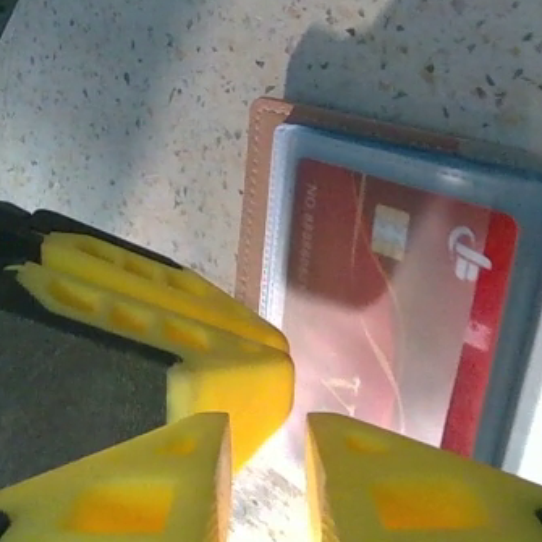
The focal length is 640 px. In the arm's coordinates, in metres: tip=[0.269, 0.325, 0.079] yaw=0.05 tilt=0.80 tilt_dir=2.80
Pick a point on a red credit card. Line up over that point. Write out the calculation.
Red credit card: at (397, 267)
Going straight down, the gripper lands at: (447, 339)
Gap right in the picture ~ -0.012 m
Gap up in the picture ~ 0.014 m
Picture right, in the arm's axes = (cos(yaw), sin(yaw)) = (cos(0.05), sin(0.05)) = (0.999, 0.050)
Picture up, in the arm's axes = (-sin(yaw), cos(yaw)) = (-0.050, 0.999)
Move = gap right * picture right + gap up * picture up = -0.012 * (0.999, 0.050) + 0.014 * (-0.050, 0.999) = (-0.013, 0.013) m
New position = tip + move = (0.269, 0.325) + (-0.013, 0.013) = (0.256, 0.338) m
Distance to move = sqrt((-0.013)**2 + 0.013**2) = 0.018 m
Lined up to begin with (within 0.02 m)? 0.018 < 0.02, so yes
